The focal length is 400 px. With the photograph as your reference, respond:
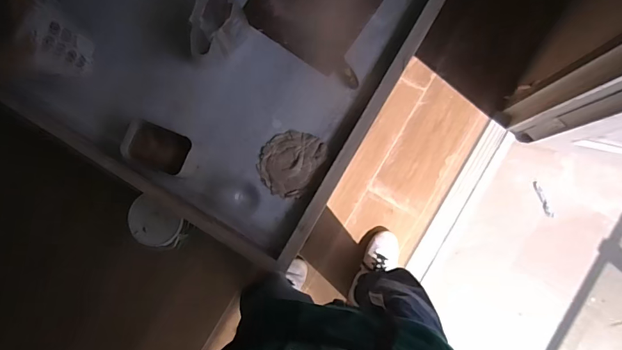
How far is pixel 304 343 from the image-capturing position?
1.501ft

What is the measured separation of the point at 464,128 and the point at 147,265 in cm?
118.2

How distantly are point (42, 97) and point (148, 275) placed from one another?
25.51 inches

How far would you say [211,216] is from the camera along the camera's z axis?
1.050m

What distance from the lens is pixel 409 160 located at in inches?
55.80

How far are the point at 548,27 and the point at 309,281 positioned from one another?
118.1 cm

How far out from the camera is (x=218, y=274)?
135.7 centimetres

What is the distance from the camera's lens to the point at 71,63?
1070 millimetres

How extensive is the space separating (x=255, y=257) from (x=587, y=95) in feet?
2.916

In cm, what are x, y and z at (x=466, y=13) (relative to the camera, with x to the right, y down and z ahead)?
(53.7, -56.3, 142.9)

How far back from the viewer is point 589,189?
4.699ft

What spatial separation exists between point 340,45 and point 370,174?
485 millimetres

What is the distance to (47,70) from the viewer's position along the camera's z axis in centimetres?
102.5

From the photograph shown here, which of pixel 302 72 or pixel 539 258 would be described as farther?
pixel 539 258

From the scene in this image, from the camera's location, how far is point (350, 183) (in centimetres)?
142.5

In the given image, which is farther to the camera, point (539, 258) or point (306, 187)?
point (539, 258)

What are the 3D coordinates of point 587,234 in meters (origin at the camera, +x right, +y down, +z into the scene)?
(0.932, 0.202, 1.429)

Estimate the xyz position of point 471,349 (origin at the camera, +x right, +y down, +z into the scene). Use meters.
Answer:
(0.538, 0.589, 1.390)

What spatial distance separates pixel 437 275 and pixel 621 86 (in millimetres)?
758

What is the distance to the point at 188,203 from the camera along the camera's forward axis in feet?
3.447
